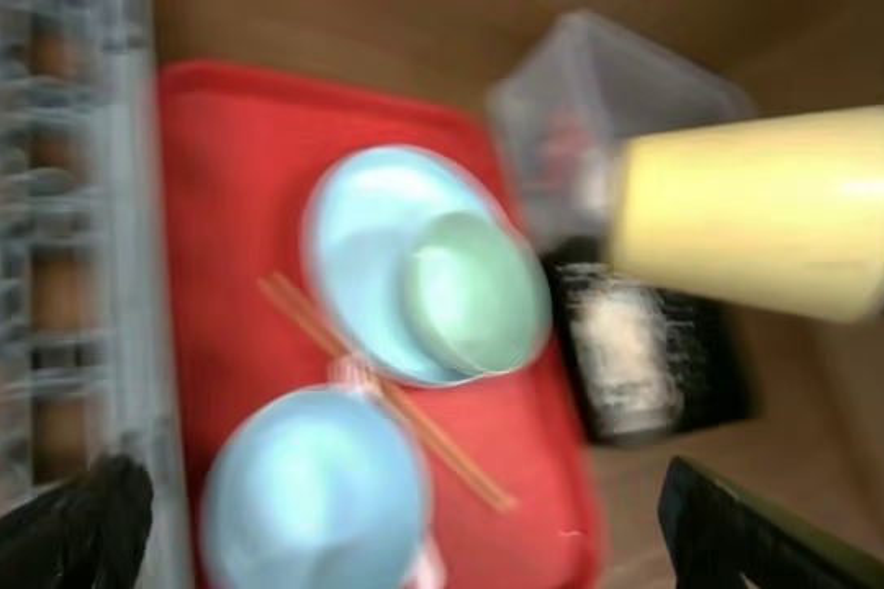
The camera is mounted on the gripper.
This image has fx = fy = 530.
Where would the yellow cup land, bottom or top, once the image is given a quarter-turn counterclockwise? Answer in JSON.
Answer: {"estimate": "top"}
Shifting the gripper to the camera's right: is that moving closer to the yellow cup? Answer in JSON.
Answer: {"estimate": "yes"}
